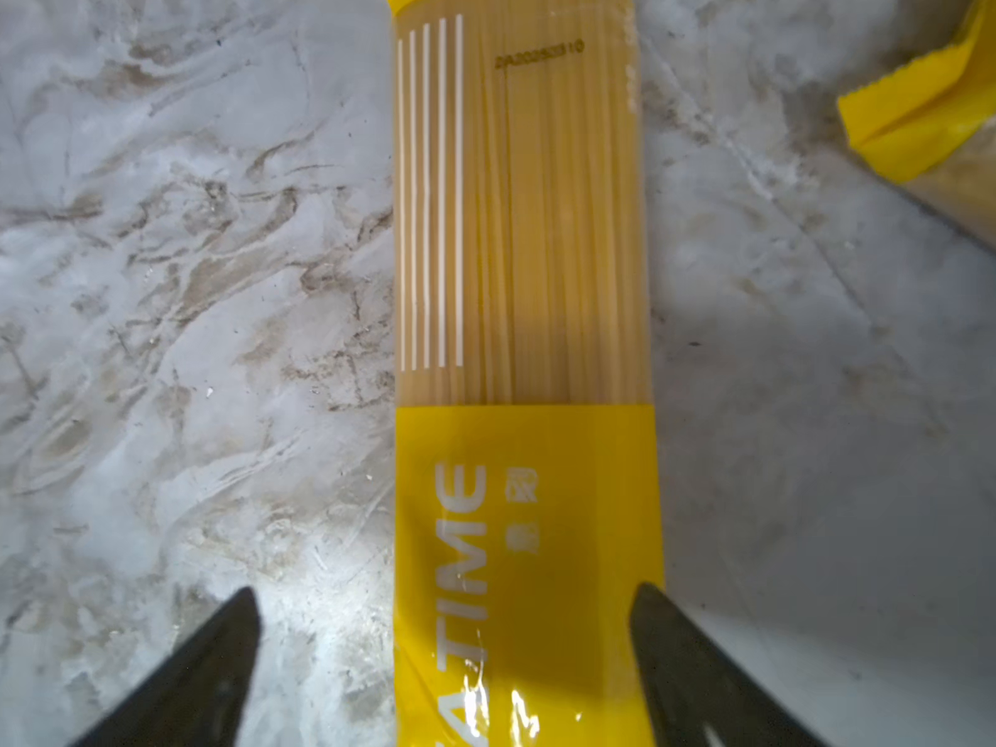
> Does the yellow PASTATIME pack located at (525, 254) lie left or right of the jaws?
right
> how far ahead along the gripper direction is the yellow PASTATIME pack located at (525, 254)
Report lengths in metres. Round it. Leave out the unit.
0.06
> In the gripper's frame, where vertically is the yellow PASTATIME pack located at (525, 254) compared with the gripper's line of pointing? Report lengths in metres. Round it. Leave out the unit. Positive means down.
-0.06
